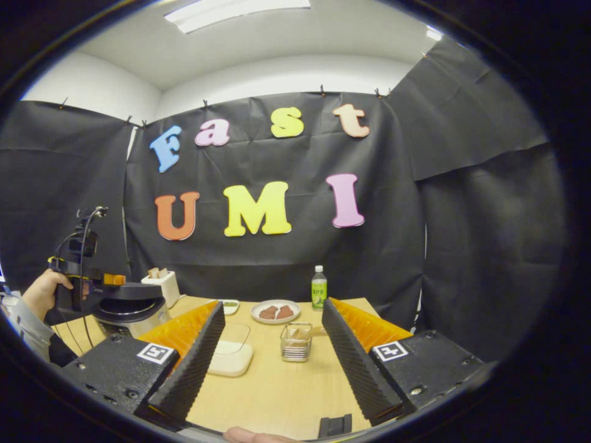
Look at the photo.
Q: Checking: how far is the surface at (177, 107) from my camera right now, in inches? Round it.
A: About 64 in
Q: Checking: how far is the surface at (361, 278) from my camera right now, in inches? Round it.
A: About 39 in
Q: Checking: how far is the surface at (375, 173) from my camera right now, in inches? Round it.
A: About 40 in
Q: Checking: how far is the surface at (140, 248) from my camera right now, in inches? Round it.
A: About 37 in
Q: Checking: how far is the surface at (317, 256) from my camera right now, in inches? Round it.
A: About 39 in
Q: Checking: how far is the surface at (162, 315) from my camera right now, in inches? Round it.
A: About 16 in
